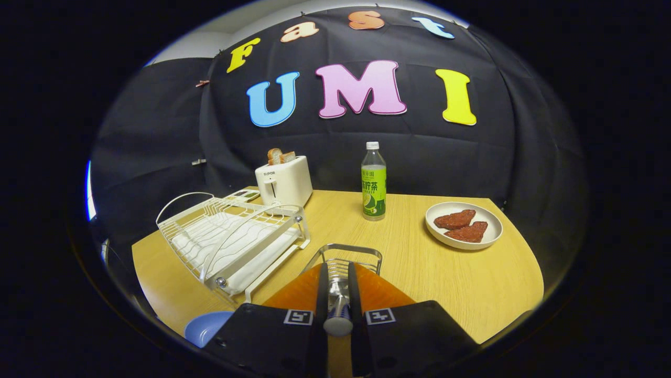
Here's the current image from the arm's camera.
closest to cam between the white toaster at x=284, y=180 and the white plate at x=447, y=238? white plate
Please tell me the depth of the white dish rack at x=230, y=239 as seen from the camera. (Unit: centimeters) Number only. 35.4
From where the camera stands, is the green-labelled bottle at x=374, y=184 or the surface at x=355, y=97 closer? green-labelled bottle at x=374, y=184
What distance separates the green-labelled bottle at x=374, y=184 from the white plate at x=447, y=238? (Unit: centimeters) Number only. 20.7
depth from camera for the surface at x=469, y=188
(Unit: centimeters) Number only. 56.3
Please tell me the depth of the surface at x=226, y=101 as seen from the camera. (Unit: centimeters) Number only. 66.9
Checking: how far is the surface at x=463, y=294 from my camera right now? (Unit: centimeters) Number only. 15.7
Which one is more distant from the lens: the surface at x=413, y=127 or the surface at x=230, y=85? surface at x=230, y=85
